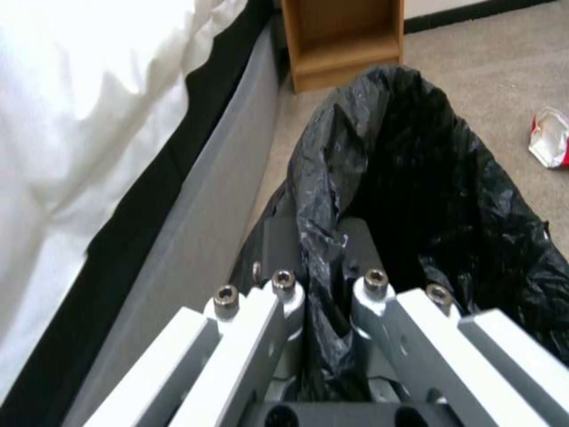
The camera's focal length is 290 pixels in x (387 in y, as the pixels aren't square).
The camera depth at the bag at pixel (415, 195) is 8.1 inches.
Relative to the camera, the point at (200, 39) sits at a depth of 19.1 inches.
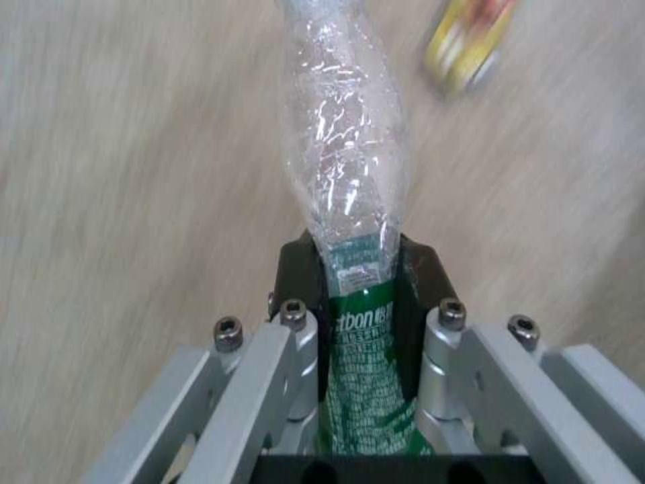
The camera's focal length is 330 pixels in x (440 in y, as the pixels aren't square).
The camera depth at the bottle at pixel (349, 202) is 4.5 inches.
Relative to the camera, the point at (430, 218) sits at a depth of 13.0 inches.
